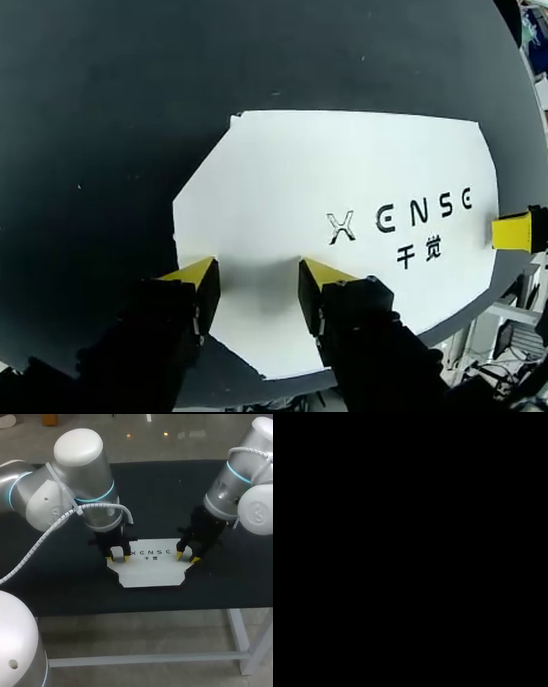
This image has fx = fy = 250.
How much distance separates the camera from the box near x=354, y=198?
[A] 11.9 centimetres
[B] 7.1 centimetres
[A]
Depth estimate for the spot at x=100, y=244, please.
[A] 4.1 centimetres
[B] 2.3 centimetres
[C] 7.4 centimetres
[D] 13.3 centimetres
[D]
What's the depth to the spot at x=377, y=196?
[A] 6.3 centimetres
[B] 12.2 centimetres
[B]
